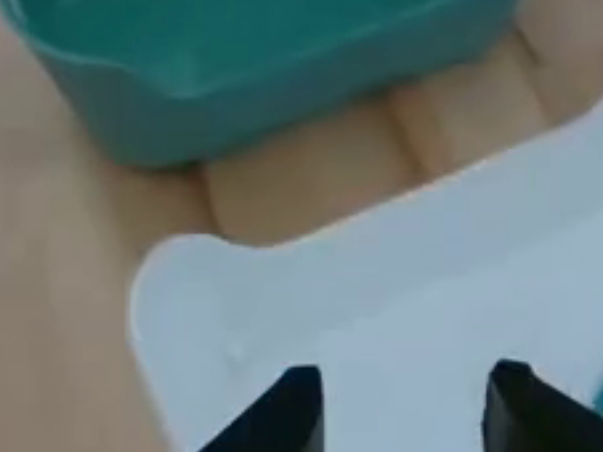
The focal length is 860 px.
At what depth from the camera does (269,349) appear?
289 millimetres

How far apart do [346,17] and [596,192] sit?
131 mm

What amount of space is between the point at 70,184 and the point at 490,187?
0.526 feet

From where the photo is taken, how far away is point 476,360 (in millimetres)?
284

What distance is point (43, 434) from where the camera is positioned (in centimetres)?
28.0

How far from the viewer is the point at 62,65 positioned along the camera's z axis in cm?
27.3

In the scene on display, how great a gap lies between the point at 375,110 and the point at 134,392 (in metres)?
0.144

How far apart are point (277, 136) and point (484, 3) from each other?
9.3 centimetres

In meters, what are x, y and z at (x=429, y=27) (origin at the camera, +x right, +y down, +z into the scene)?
(0.047, -0.072, 0.316)

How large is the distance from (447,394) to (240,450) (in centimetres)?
20.9

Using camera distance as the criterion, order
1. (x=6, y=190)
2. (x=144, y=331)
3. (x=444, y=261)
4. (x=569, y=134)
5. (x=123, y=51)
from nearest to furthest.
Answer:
(x=144, y=331)
(x=569, y=134)
(x=444, y=261)
(x=6, y=190)
(x=123, y=51)

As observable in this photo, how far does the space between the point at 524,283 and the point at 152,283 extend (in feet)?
0.464

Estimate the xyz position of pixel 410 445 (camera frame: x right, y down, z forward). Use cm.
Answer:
(3.5, 7.0, 27.0)

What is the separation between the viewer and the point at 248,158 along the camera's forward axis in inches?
13.15

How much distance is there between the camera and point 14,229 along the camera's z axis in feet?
1.061

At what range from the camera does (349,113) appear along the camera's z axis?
343 millimetres

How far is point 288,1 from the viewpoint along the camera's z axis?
37.5 cm

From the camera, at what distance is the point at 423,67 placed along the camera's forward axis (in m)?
0.341

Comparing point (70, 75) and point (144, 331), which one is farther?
point (70, 75)

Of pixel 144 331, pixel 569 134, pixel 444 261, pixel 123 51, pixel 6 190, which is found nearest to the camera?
pixel 144 331

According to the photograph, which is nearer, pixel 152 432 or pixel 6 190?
pixel 152 432

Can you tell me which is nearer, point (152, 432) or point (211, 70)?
point (152, 432)

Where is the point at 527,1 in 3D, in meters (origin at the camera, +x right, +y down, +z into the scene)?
(0.098, -0.097, 0.371)
